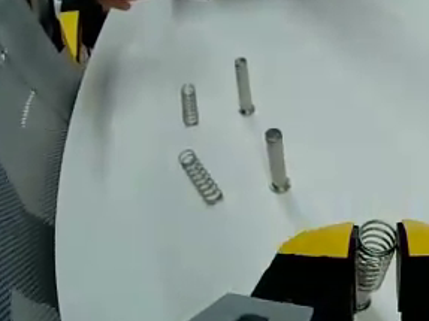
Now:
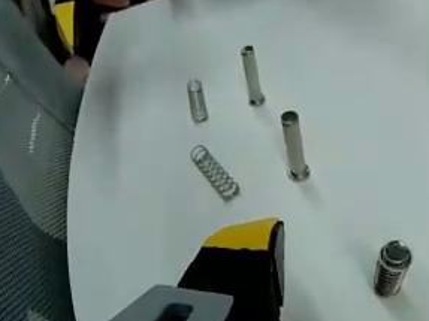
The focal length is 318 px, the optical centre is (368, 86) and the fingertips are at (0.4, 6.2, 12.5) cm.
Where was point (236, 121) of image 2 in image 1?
[226, 128]
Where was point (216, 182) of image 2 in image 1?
[201, 186]
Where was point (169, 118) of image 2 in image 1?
[161, 119]
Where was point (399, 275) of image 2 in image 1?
[368, 293]
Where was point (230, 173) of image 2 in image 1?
[216, 180]
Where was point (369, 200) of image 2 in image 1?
[345, 217]
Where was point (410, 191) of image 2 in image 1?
[385, 211]
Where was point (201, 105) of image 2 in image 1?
[192, 109]
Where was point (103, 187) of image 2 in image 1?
[95, 180]
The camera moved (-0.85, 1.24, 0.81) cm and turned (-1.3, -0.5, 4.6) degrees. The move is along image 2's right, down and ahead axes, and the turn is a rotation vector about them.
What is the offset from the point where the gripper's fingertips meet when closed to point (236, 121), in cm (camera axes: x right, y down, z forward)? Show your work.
In image 1: (226, 128)
Lens distortion: too large to triangulate
Depth by eye: about 26.7 cm
Right of the camera: about -11.8 cm
Down from the camera: about 3.2 cm
From the fingertips = (right, down, depth) - fingertips = (-11.8, 3.2, 26.7) - (0.4, 6.2, 12.5) = (-12.2, -3.0, 14.2) cm
Between the fingers? no
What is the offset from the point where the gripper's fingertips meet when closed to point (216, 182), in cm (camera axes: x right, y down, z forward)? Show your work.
In image 1: (201, 186)
Lens distortion: too large to triangulate
Depth by eye: about 20.6 cm
Right of the camera: about -11.1 cm
Down from the camera: about 7.0 cm
From the fingertips = (right, down, depth) - fingertips = (-11.1, 7.0, 20.6) - (0.4, 6.2, 12.5) = (-11.5, 0.8, 8.1) cm
Between the fingers? no
